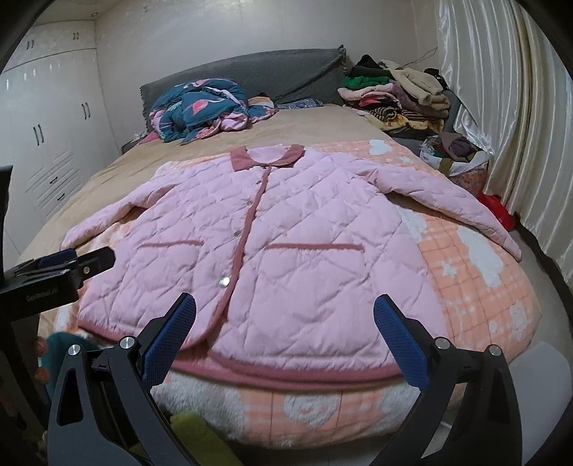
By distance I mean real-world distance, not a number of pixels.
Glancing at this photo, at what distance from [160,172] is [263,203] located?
1.955 feet

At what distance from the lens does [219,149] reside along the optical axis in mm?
899

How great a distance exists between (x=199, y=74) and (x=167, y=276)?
2258 mm

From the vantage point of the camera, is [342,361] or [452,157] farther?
[452,157]

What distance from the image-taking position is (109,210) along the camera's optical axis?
1.692ft

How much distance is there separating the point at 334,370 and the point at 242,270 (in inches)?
6.92

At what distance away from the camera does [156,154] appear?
110.1cm

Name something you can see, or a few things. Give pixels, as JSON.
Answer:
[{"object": "orange checked blanket", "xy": [476, 280]}]

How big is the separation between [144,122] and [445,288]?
3.026 meters

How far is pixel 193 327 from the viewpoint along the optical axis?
0.236 m

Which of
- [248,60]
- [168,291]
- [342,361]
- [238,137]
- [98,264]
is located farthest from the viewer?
[248,60]

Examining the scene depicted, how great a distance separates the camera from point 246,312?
242 mm

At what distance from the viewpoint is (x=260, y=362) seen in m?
0.203

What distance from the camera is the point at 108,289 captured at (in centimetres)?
27.5

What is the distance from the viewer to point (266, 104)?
168.1 cm

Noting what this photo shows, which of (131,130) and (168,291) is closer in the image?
(168,291)

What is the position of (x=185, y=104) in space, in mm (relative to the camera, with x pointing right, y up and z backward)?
(-655, 858, -1155)

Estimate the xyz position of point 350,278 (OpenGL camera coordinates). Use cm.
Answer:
(8.2, -5.4, -26.3)
